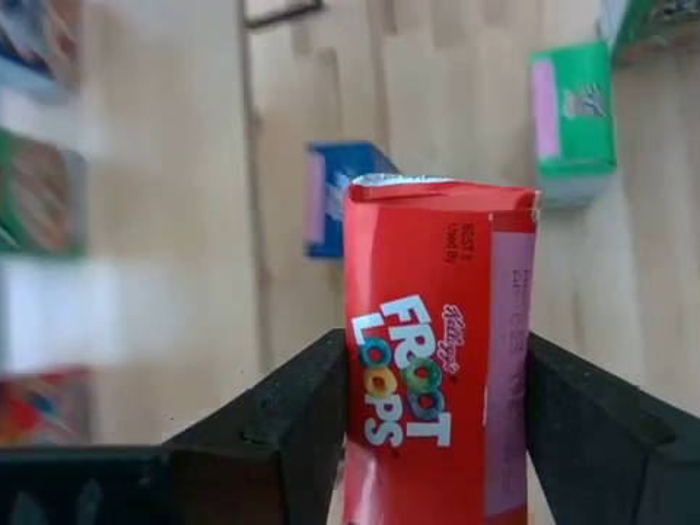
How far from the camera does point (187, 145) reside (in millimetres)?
297

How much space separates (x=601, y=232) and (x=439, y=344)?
0.31 meters

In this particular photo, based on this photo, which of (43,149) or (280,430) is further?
(43,149)

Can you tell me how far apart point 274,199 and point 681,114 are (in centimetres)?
33.4

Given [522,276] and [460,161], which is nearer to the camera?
[522,276]

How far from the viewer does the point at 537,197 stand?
0.09 meters

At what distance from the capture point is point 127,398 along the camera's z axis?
11.93 inches

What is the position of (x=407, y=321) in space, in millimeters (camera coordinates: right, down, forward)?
(11, 11, 90)

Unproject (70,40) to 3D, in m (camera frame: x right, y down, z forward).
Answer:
(-0.181, -0.145, 0.322)

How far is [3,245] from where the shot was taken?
27.5cm

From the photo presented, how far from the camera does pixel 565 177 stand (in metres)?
0.25

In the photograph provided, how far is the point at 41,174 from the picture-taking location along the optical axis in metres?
0.30

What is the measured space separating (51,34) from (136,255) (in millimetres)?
149

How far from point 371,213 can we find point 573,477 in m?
0.06

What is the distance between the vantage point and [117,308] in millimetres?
309

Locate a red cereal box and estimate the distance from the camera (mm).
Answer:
[436, 363], 89 mm

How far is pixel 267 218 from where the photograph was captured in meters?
0.44

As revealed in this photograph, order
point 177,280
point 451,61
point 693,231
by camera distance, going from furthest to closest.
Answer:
point 451,61, point 693,231, point 177,280
